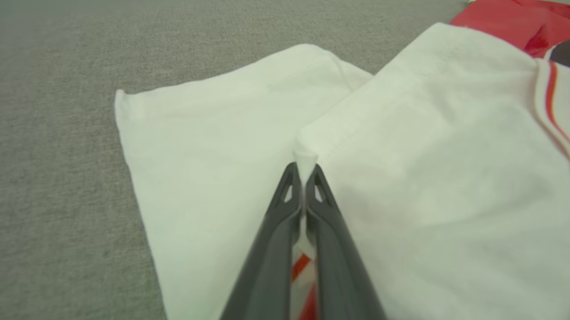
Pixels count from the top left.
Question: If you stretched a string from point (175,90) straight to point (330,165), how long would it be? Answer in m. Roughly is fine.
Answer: 0.09

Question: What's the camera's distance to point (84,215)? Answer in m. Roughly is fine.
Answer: 0.10

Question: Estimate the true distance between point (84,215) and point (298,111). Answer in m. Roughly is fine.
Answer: 0.10

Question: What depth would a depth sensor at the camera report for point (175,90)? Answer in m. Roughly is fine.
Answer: 0.13

